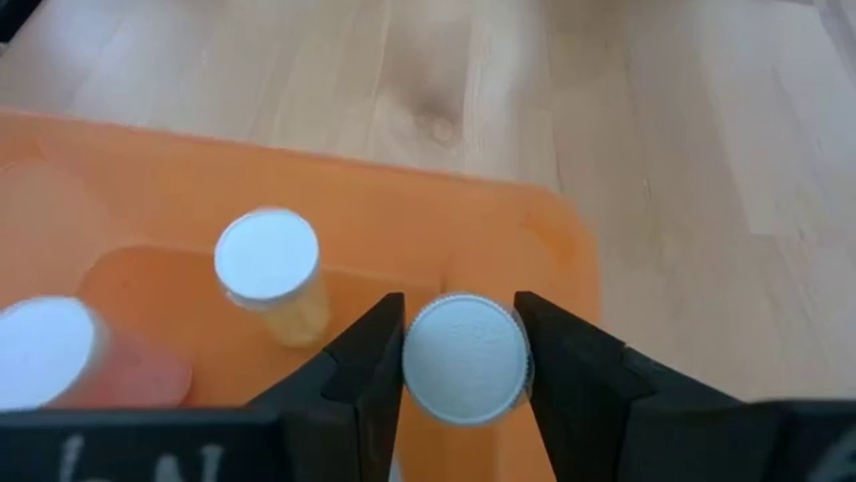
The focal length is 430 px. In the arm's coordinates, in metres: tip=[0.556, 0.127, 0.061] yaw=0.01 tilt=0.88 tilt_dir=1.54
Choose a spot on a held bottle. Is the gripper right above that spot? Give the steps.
Held bottle: pixel (464, 360)
Spot straight below the gripper: (469, 316)
Gap right in the picture ~ -0.003 m
Gap up in the picture ~ -0.015 m
Picture right, in the arm's axes = (cos(yaw), sin(yaw)) = (cos(0.01), sin(0.01)) = (1.000, 0.010)
Picture up, in the arm's axes = (-sin(yaw), cos(yaw)) = (-0.010, 1.000)
Move = gap right * picture right + gap up * picture up = -0.003 * (1.000, 0.010) + (-0.015) * (-0.010, 1.000) = (-0.003, -0.015) m
Target = tip + move = (0.556, 0.127) + (-0.003, -0.015) = (0.553, 0.112) m
Length of the move = sqrt((-0.003)**2 + (-0.015)**2) = 0.015 m
Lined up (within 0.02 m)? 0.015 < 0.02, so yes
